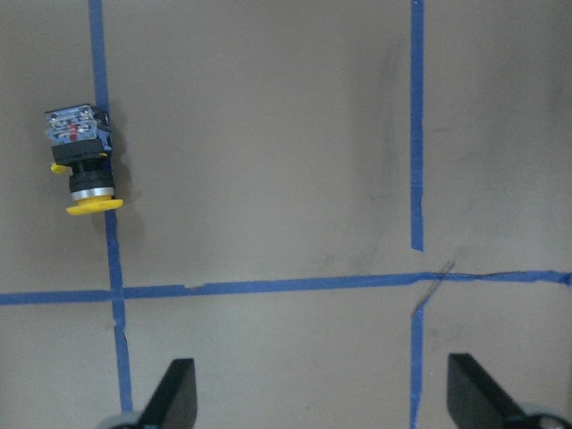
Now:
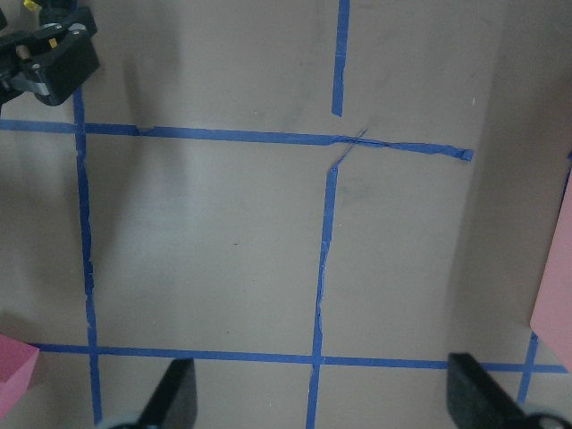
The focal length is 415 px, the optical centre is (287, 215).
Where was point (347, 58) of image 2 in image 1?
[424, 187]
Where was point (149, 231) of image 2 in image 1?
[205, 405]
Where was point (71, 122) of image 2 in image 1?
[107, 289]
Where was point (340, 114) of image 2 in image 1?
[421, 249]
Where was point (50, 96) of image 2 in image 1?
moved
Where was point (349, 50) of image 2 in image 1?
[426, 178]
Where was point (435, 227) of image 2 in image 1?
[543, 364]
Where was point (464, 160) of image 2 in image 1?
[570, 285]
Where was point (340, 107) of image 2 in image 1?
[420, 241]
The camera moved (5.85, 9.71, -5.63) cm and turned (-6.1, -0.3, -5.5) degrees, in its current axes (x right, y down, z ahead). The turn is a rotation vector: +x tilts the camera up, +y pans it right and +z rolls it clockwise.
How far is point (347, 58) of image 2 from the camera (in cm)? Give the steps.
In image 1: (424, 187)
Lens distortion: small
Without the rotation = (424, 187) rotated by (6.1, 0.3, 5.5) degrees = (432, 156)
Disparity in y = 156 - 58 = 98 px
Pixels from centre = 156 - 215 = -59 px
Depth = (focal length * move down - pixels from centre * move ahead) / disparity = (415 * 9.71 - (-59) * (-5.63)) / 98 = (4029.65 - 332.17) / 98 = 3697.48 / 98 = 37.7 cm
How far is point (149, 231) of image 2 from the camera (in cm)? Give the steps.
In image 1: (205, 405)
Lens distortion: small
Without the rotation = (205, 405) rotated by (6.1, 0.3, 5.5) degrees = (195, 346)
Disparity in y = 346 - 231 = 115 px
Pixels from centre = 346 - 215 = 131 px
Depth = (focal length * move down - pixels from centre * move ahead) / disparity = (415 * 9.71 - 131 * (-5.63)) / 115 = (4029.65 - (-737.53)) / 115 = 4767.18 / 115 = 41.5 cm
